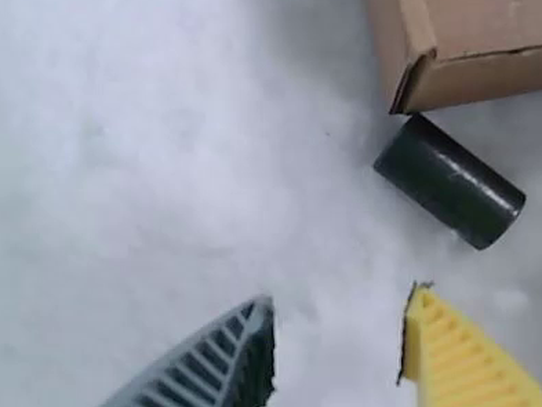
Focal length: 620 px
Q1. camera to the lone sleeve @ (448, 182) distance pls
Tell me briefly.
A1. It's about 15.3 centimetres away.

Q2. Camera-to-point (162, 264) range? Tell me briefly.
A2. I'd say 17.3 centimetres.

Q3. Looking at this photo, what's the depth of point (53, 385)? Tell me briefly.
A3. I'd estimate 17.1 centimetres.

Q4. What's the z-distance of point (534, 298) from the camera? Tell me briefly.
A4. Somewhere near 16.3 centimetres.

